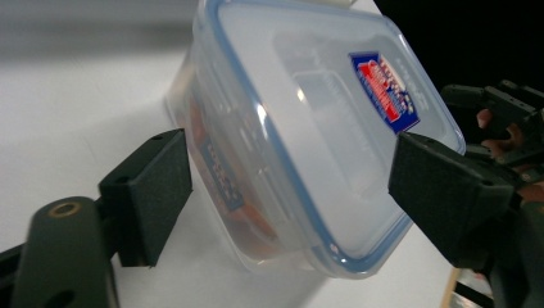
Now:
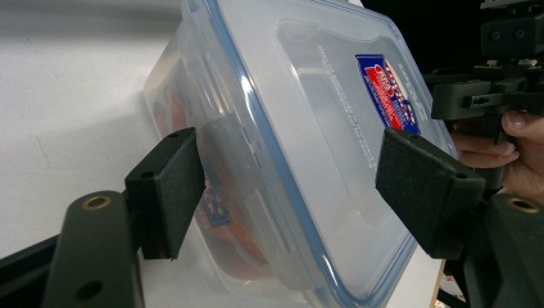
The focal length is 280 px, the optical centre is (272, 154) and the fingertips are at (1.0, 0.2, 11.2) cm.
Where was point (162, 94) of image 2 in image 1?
[181, 100]
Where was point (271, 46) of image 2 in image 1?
[268, 54]
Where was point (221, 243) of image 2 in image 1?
[238, 225]
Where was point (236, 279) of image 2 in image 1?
[253, 259]
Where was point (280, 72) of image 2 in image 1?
[277, 76]
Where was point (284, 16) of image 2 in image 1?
[278, 26]
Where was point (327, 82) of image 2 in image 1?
[321, 81]
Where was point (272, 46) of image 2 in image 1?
[269, 54]
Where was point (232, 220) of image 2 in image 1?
[245, 202]
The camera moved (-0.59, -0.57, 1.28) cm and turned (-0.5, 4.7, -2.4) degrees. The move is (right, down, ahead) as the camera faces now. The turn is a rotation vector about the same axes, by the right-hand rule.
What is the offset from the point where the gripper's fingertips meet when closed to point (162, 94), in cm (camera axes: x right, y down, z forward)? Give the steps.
Match in image 1: (181, 100)
Lens distortion: small
Without the rotation = (181, 100) rotated by (0.5, -4.7, 2.4) degrees = (157, 91)
Shift in x = 157 − 162 = -5 px, too small to triangulate
Estimated depth ≈ 10.9 cm
Right of the camera = (x − centre x) × depth ÷ focal length = (162 − 272) × 10.9 ÷ 280 = -4.3 cm
Down from the camera = (y − centre y) × depth ÷ focal length = (94 − 154) × 10.9 ÷ 280 = -2.3 cm
From the fingertips = (right, down, depth) − fingertips = (-4.3, -2.3, 10.9) − (1.0, 0.2, 11.2) = (-5.3, -2.5, -0.3) cm
Would closing now pinch that exact spot? no
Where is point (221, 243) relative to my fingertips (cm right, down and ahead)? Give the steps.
Match in image 1: (238, 225)
Lens distortion: small
Without the rotation = (238, 225) rotated by (0.5, -4.7, 2.4) degrees = (212, 221)
Shift in y = 221 − 243 = -22 px
Pixels from centre = 221 − 154 = 67 px
Depth = (focal length × move down − pixels from centre × move ahead) ÷ shift = (280 × (-0.57) − 67 × 1.28) ÷ (-22) = (-159.6 − 85.76) ÷ (-22) = -245.36 ÷ (-22) = 11.2 cm
Right of the camera = (x − centre x) × depth ÷ focal length = (221 − 272) × 11.2 ÷ 280 = -2.0 cm
Down from the camera = (y − centre y) × depth ÷ focal length = (243 − 154) × 11.2 ÷ 280 = 3.6 cm
From the fingertips = (right, down, depth) − fingertips = (-2.0, 3.6, 11.2) − (1.0, 0.2, 11.2) = (-3.0, 3.4, 0.0) cm
Would closing now pinch that exact spot? no
